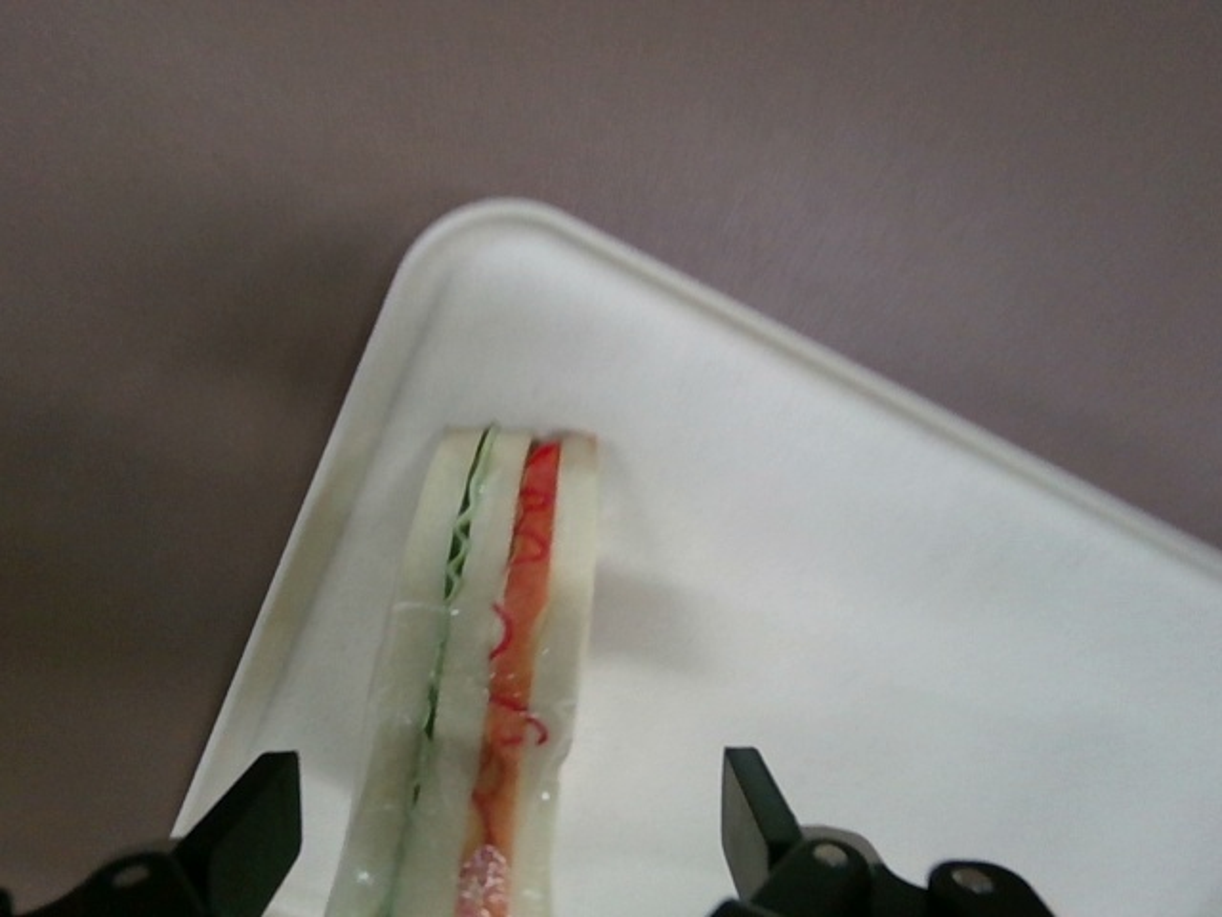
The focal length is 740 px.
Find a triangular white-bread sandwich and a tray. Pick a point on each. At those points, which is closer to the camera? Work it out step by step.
Triangular white-bread sandwich: pixel (485, 669), depth: about 18.4 cm
Tray: pixel (860, 629), depth: about 25.1 cm
Depths: 18.4 < 25.1
Closer to the camera: triangular white-bread sandwich
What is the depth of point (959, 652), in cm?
25.5
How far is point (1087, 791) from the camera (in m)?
0.27
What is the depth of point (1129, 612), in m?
0.25
